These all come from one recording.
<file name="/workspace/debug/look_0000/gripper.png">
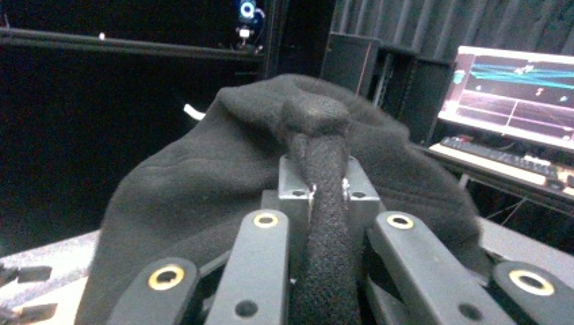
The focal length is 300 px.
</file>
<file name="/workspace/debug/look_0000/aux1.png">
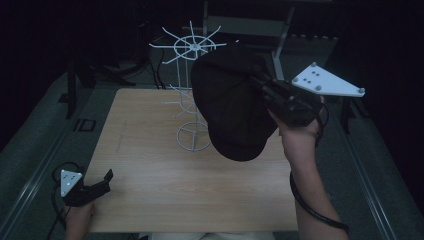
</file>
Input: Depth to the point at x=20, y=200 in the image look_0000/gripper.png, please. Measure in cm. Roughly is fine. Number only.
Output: 108
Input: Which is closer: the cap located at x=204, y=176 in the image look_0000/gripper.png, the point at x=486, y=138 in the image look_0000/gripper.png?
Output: cap located at x=204, y=176 in the image look_0000/gripper.png
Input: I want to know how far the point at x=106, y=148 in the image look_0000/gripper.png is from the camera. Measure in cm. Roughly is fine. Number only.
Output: 119
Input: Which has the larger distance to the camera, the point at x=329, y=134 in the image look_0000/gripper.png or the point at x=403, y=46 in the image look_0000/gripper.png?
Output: point at x=403, y=46 in the image look_0000/gripper.png
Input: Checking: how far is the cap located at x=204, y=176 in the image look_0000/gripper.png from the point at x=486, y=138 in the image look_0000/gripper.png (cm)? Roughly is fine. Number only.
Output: 161
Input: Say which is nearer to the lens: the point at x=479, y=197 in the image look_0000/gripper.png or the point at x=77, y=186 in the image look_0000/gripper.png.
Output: point at x=77, y=186 in the image look_0000/gripper.png
